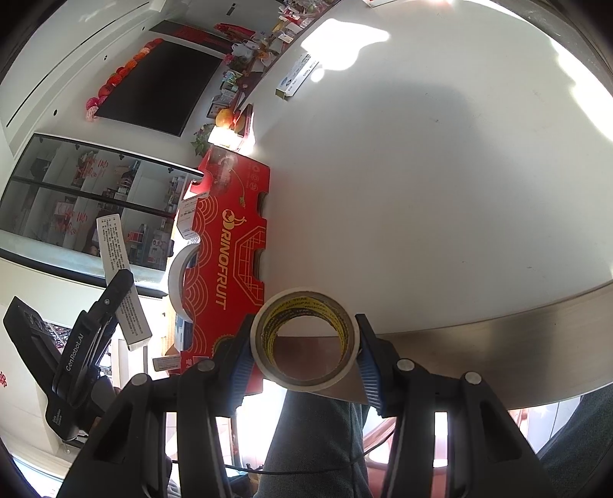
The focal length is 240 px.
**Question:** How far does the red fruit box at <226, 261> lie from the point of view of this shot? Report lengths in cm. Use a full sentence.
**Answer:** The distance from the camera to the red fruit box at <226, 261> is 23.6 cm.

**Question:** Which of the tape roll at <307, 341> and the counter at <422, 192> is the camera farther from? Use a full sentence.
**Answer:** Between the tape roll at <307, 341> and the counter at <422, 192>, the one lying at greater depth is the tape roll.

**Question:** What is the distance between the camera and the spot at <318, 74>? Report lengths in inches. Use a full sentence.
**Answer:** From the viewpoint of this photo, the spot at <318, 74> is 10.7 in away.

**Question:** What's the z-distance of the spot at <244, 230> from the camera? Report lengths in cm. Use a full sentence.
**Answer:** From the viewpoint of this photo, the spot at <244, 230> is 26.0 cm away.

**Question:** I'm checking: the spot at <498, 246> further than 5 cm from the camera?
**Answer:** yes

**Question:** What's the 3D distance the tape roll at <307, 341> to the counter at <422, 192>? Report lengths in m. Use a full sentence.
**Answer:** The actual distance between the tape roll at <307, 341> and the counter at <422, 192> is close to 0.146 m.

